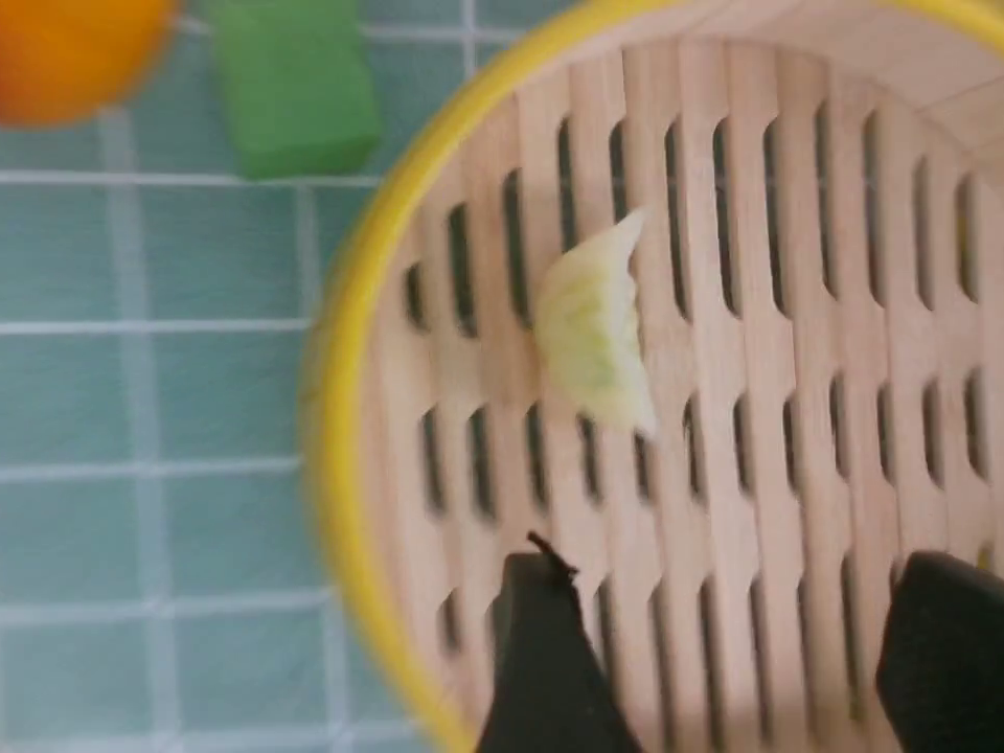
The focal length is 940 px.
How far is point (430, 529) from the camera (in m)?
0.236
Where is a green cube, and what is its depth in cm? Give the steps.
Location: (296, 80)
Endpoints: (225, 97), (368, 70)
Size in pixels = sqrt((368 - 225)^2 + (97 - 70)^2) = 146 px
Physical size ≈ 3.5 cm
Distance from the camera = focal length * physical size / size in pixels = 940 * 3.5 / 146 = 22.5 cm
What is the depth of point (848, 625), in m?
0.265
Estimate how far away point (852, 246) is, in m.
0.257
